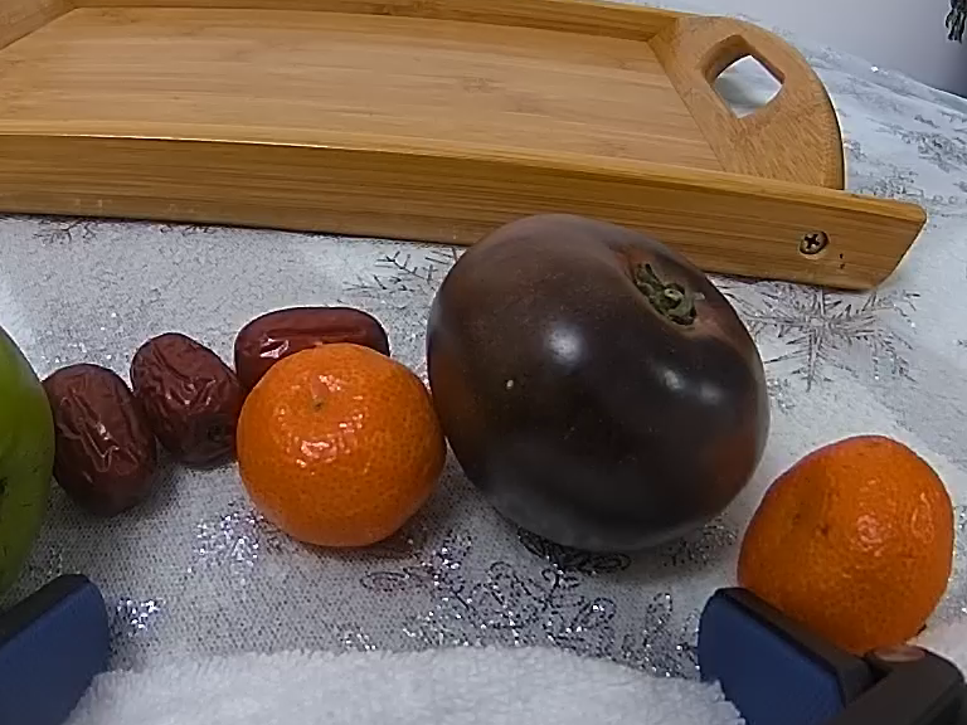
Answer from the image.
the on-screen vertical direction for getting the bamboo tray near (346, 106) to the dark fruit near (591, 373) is down
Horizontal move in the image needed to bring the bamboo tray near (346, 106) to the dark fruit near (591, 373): right.
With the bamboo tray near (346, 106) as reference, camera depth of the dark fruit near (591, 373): closer.
